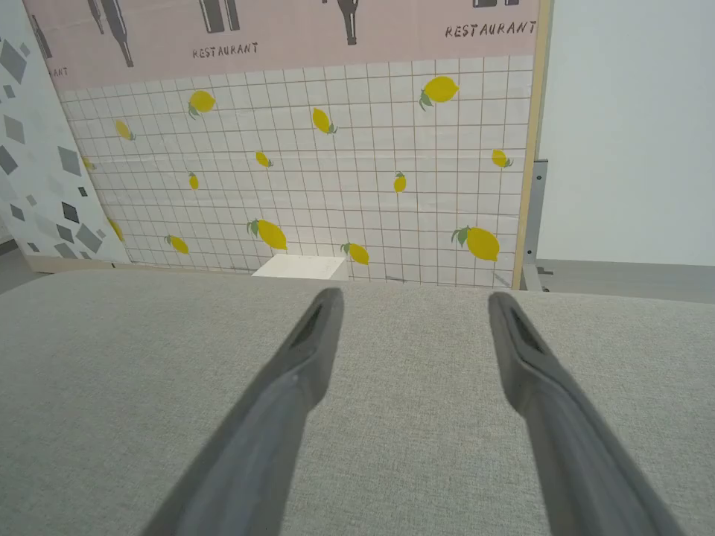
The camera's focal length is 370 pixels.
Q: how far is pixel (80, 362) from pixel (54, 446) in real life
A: roughly 10.8 centimeters
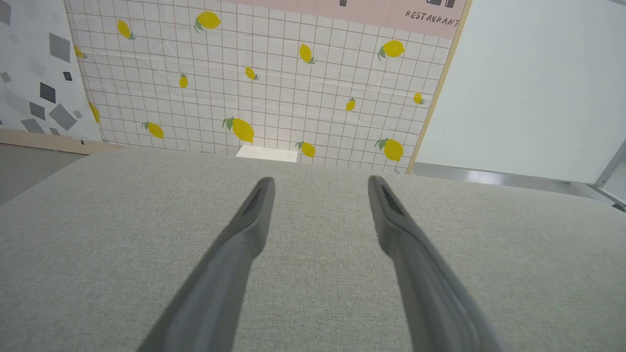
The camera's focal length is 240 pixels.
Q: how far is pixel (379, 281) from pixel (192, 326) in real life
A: roughly 21.9 centimeters
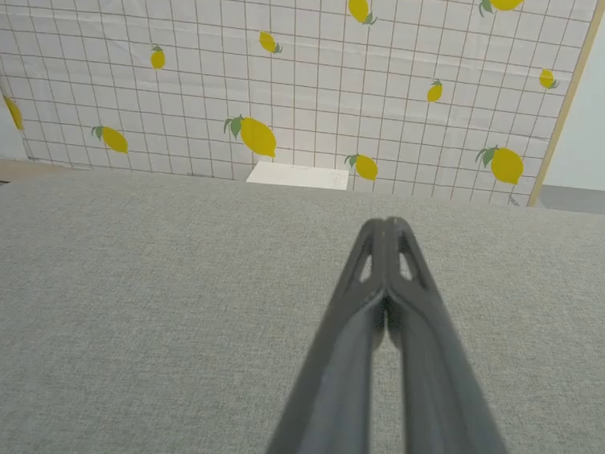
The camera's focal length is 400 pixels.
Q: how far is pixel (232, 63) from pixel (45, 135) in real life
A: roughly 52.8 centimeters
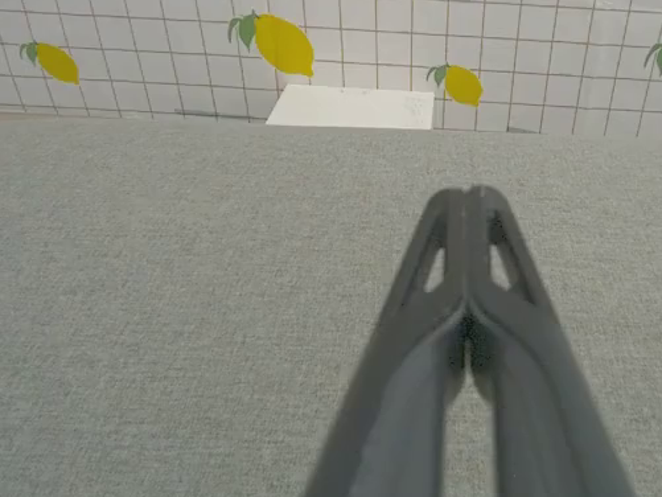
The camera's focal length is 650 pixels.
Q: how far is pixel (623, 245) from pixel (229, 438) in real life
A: roughly 20.8 centimeters
